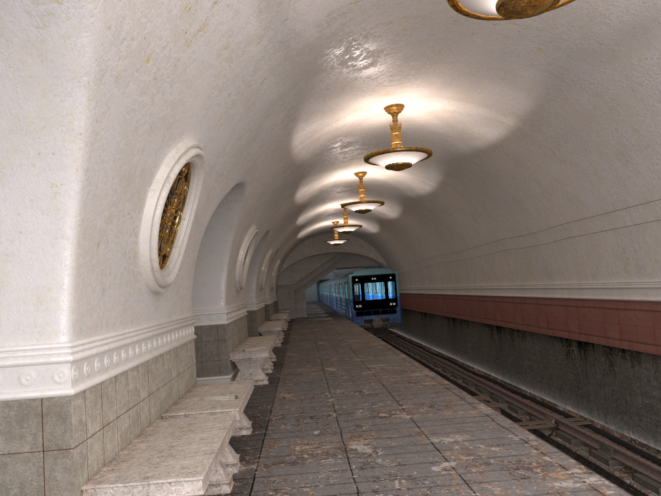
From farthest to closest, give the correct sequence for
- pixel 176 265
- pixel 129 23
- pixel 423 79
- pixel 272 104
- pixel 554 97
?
1. pixel 423 79
2. pixel 554 97
3. pixel 272 104
4. pixel 176 265
5. pixel 129 23

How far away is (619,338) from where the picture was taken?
813 centimetres

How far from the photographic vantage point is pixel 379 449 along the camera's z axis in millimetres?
4979

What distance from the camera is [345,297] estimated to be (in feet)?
90.1

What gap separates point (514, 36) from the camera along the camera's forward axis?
6058 millimetres

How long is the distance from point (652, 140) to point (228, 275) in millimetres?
6045

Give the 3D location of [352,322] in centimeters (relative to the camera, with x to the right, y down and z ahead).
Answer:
(95, 317, 2476)

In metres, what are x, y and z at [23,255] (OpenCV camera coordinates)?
(-1.53, 0.04, 2.88)

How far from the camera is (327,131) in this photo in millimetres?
8884

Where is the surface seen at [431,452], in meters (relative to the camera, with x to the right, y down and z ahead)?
(0.84, 1.69, 4.78)

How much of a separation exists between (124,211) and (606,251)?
6.96m

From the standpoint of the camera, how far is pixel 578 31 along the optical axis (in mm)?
5615

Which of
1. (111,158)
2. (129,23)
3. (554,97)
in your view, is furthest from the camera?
(554,97)

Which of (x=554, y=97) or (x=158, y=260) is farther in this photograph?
(x=554, y=97)

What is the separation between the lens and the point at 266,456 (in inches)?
197

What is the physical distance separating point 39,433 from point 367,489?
7.19 feet

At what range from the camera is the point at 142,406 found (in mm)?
4077

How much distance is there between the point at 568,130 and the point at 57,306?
661 cm

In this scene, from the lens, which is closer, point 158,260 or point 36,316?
point 36,316

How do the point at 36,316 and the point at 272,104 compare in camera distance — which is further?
the point at 272,104

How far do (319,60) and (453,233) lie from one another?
32.6ft

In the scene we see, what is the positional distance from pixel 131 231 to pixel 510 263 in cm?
960

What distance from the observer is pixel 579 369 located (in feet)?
31.5
